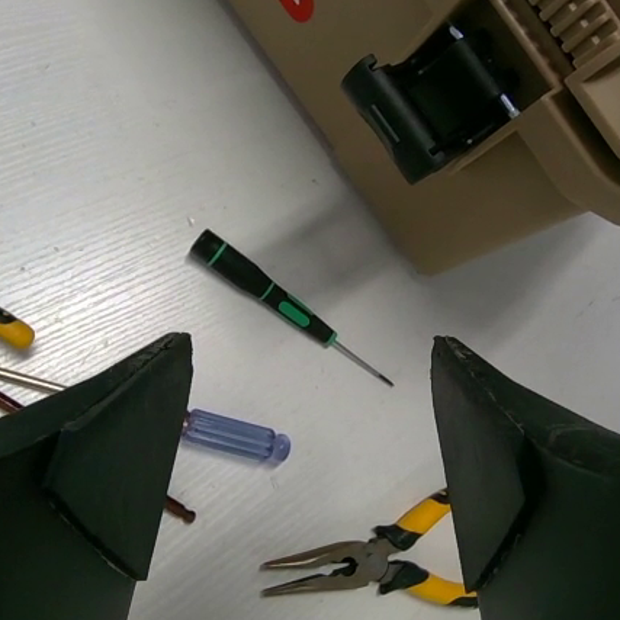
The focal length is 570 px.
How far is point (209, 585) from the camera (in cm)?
27.6
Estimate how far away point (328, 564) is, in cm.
30.0
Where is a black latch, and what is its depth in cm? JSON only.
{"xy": [421, 118], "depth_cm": 22.0}
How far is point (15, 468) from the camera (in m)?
0.068
